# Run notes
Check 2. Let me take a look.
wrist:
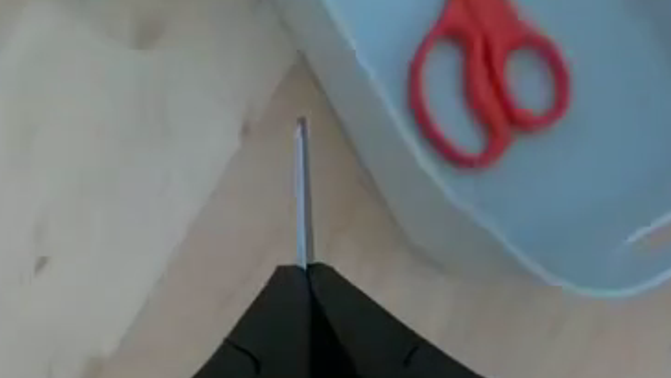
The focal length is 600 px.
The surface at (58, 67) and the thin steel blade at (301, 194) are 4.0 inches apart.
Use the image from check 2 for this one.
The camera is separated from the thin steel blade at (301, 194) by 8.5 inches.
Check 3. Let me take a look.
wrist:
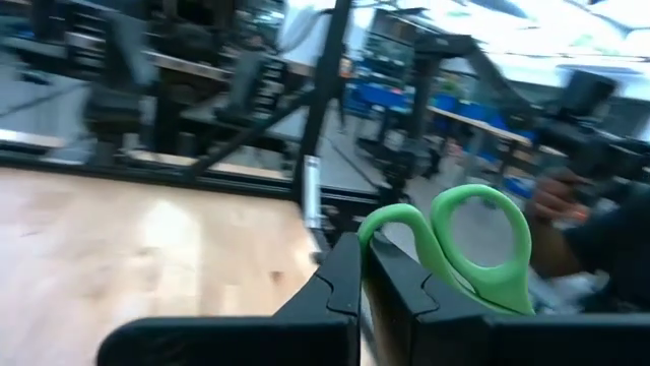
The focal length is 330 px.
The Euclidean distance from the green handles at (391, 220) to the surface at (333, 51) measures 22.4 inches.
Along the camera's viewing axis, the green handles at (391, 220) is 4.2 inches out.
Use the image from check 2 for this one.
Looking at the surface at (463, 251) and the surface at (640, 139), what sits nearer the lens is the surface at (463, 251).
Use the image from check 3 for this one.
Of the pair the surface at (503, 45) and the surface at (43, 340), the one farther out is the surface at (503, 45).
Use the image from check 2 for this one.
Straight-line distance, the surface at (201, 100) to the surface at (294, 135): 1.4 inches.
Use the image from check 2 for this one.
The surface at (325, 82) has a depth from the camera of 8.4 inches.
